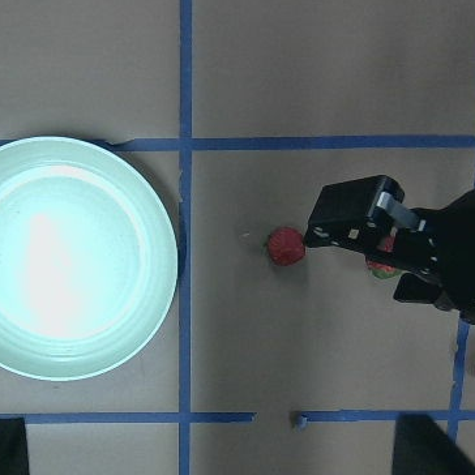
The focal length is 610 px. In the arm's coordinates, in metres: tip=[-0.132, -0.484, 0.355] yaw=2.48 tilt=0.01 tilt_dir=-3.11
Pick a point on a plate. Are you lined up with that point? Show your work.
Plate: pixel (55, 257)
Where the gripper would land: (185, 248)
Offset right in the image ≈ -0.106 m
Offset up in the image ≈ -0.005 m
Image right, in the arm's axes = (cos(yaw), sin(yaw)) = (cos(2.48), sin(2.48)) = (-0.789, 0.614)
Image up, in the arm's axes = (-sin(yaw), cos(yaw)) = (-0.614, -0.789)
Move = offset right · image right + offset up · image up = -0.106 · (-0.789, 0.614) + (-0.005) · (-0.614, -0.789) = (0.087, -0.061) m
New position = tip + move = (-0.132, -0.484) + (0.087, -0.061) = (-0.045, -0.545) m
Length of the move = √(0.087² + (-0.061)²) = 0.106 m
Lined up (within 0.02 m)? 0.106 ≥ 0.02, so no
